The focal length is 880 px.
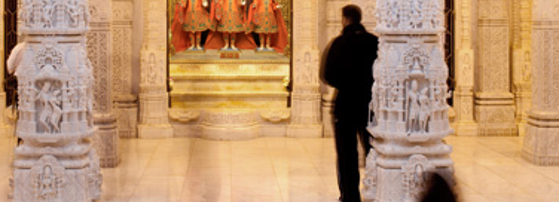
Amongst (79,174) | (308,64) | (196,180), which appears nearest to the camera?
(79,174)

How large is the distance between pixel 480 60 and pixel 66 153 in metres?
8.48

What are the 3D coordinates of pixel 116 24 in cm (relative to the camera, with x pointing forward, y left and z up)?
(1338, 249, 117)

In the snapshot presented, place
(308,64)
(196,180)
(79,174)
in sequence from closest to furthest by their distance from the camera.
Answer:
(79,174), (196,180), (308,64)

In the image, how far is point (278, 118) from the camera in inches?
564

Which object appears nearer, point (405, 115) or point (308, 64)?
point (405, 115)

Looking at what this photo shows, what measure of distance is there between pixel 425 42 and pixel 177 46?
902 centimetres

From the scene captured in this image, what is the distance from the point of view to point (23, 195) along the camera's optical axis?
25.5ft

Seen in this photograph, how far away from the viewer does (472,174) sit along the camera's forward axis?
1039 cm

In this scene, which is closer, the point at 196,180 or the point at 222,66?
the point at 196,180

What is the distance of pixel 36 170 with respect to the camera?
7.69 m

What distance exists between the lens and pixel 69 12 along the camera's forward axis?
775 cm

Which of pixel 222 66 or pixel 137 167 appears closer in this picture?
pixel 137 167

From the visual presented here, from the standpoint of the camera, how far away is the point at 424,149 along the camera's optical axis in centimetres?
804

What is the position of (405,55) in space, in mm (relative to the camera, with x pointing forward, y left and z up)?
(7895, -1110, 401)

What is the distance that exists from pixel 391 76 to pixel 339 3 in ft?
21.5

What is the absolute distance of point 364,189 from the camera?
8342 millimetres

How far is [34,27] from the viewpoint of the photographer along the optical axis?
7689 mm

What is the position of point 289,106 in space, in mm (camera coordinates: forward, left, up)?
(14869, -160, -88)

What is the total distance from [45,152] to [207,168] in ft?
10.6

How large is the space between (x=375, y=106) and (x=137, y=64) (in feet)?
23.4

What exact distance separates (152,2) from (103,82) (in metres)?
4.06

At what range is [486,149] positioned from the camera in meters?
12.6
